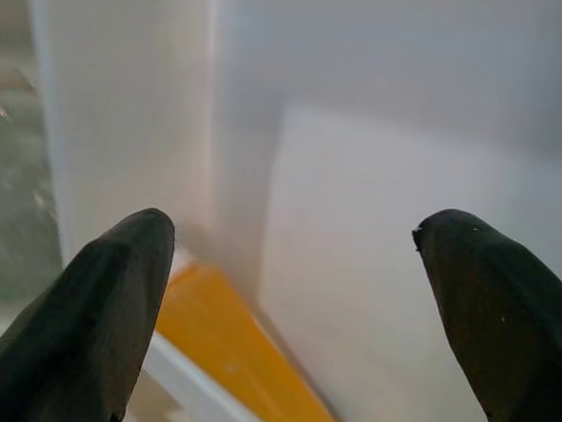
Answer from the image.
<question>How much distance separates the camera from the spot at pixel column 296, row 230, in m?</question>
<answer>0.225 m</answer>
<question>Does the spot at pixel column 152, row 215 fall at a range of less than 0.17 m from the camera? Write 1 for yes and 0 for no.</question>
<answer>1</answer>
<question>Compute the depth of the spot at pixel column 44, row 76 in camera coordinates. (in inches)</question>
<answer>6.7 in</answer>
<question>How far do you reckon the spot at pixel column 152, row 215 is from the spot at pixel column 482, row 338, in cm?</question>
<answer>7.7 cm</answer>
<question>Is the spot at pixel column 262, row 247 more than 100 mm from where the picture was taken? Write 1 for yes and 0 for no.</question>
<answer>1</answer>
